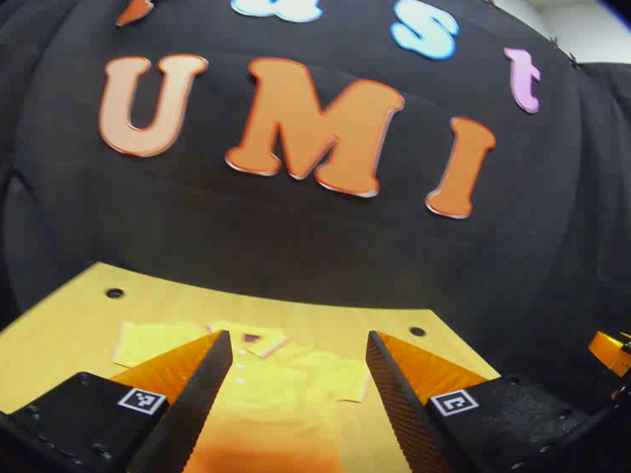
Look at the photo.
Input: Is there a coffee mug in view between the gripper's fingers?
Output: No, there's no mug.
Input: By what amount is the surface at (x=231, y=87) deeper than the yellow polo shirt at (x=275, y=407)?
Output: 0.141 m.
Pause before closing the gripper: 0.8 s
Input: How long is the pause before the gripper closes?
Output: The pause is 0.8 s.
Input: What depth would a depth sensor at the camera report for the surface at (x=239, y=145)?
Output: 0.583 m.
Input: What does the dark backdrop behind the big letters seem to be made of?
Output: Black cloth
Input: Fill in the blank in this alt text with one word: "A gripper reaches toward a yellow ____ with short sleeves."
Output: Shirt
